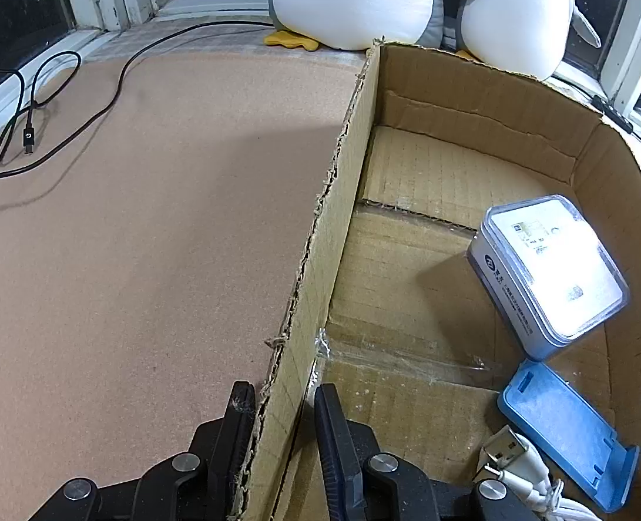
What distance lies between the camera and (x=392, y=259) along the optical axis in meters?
0.167

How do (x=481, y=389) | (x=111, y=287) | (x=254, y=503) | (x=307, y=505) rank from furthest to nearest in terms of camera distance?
(x=111, y=287), (x=481, y=389), (x=307, y=505), (x=254, y=503)

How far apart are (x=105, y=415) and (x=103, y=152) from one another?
0.608ft

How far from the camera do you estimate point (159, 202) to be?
0.188 m

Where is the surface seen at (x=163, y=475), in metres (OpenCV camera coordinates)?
(-0.035, 0.048, 0.065)

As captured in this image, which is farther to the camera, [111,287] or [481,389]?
[111,287]

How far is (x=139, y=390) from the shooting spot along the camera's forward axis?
0.421 ft

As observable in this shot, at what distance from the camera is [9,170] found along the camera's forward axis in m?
0.210

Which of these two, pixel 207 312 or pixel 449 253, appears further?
pixel 449 253

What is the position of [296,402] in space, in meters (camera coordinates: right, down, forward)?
(-0.007, 0.045, 0.108)

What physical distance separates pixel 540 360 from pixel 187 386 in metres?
0.151

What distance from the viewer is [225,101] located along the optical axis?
25.1 centimetres

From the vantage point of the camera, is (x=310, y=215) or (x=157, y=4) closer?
(x=310, y=215)

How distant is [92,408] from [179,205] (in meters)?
0.115

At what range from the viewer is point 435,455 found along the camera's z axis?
117mm

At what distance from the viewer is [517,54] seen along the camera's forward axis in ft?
0.953

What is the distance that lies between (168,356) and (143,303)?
3.0 centimetres

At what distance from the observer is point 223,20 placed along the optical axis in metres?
0.384

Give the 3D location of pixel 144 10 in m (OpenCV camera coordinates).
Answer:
(-0.244, -0.383, 0.395)

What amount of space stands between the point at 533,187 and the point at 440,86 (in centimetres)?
8.9

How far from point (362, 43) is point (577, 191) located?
233 millimetres

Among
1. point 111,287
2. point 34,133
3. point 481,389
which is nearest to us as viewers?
point 481,389

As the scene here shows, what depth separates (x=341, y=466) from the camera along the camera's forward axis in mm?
76
